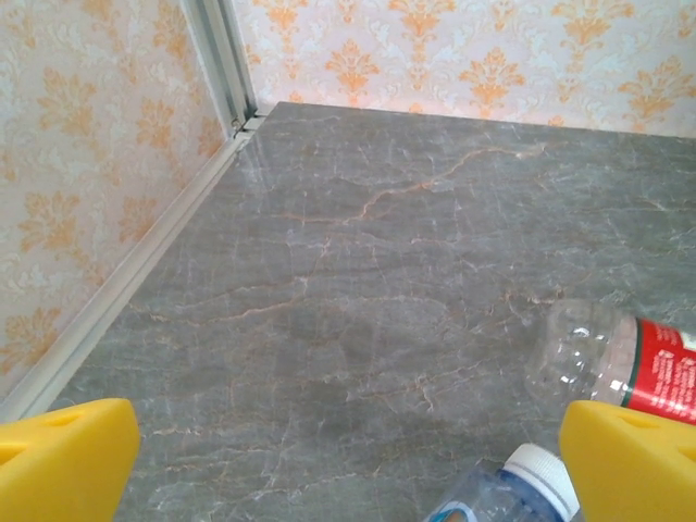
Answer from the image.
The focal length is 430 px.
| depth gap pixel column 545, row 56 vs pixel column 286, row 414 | 13.2cm |
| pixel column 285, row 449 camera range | 23.8cm |
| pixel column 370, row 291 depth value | 30.4cm |
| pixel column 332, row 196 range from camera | 37.5cm |
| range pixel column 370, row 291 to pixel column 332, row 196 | 11.0cm |
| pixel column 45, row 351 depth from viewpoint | 34.9cm |
